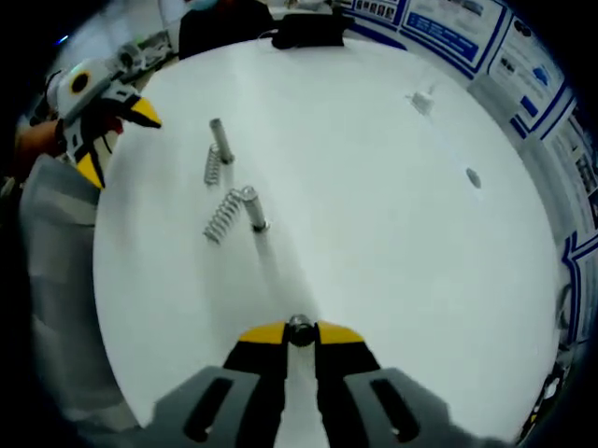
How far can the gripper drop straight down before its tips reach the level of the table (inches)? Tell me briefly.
To bring its tips level with the table, the hand must descend 1 inch.
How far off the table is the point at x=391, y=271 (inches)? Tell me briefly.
Measured up from the table, the point at x=391, y=271 is at 0 inches.
